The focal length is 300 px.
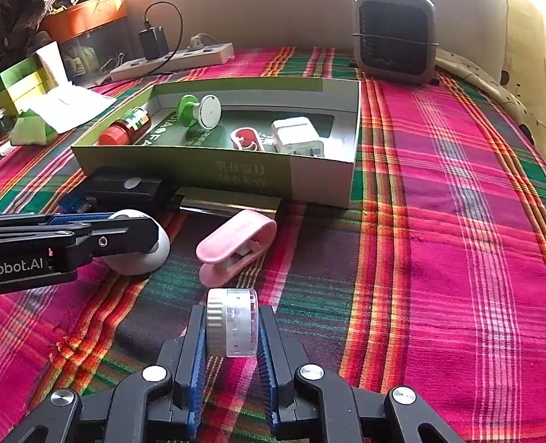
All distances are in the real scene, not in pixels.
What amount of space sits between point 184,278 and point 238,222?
44mm

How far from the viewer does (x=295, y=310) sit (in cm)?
14.4

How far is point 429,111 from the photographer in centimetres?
30.0

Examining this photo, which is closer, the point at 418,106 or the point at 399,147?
the point at 399,147

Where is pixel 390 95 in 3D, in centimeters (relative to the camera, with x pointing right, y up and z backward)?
(14.9, 15.5, -33.4)

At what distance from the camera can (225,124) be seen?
291 millimetres

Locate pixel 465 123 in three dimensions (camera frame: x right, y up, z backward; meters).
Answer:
(0.223, 0.112, -0.283)

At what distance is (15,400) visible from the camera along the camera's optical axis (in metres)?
0.100

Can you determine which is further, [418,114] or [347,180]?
[418,114]

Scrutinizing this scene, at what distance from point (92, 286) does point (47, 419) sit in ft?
0.419

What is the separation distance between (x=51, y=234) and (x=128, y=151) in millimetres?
140

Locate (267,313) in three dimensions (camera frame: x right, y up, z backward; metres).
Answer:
(-0.002, -0.035, -0.112)

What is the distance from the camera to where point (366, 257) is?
6.47 inches

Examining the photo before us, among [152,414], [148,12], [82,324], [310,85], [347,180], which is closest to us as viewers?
[152,414]

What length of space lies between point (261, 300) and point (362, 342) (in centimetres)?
5.4

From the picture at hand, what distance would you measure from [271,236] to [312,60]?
0.412 m

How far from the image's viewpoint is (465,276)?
148 mm

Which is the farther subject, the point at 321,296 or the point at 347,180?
the point at 347,180

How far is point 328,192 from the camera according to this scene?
0.188m

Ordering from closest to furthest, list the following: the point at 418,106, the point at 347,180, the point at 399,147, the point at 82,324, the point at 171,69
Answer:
the point at 82,324 → the point at 347,180 → the point at 399,147 → the point at 418,106 → the point at 171,69

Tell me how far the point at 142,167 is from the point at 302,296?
157 millimetres

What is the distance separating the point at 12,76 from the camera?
445 mm

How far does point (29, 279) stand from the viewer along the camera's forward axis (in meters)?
0.076
